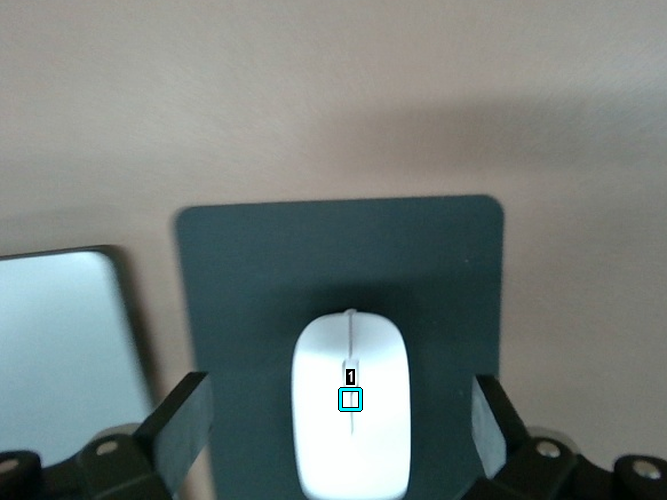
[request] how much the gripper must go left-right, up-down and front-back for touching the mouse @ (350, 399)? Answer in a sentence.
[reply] It needs 1 millimeter right, 24 millimeters down and 48 millimeters forward.
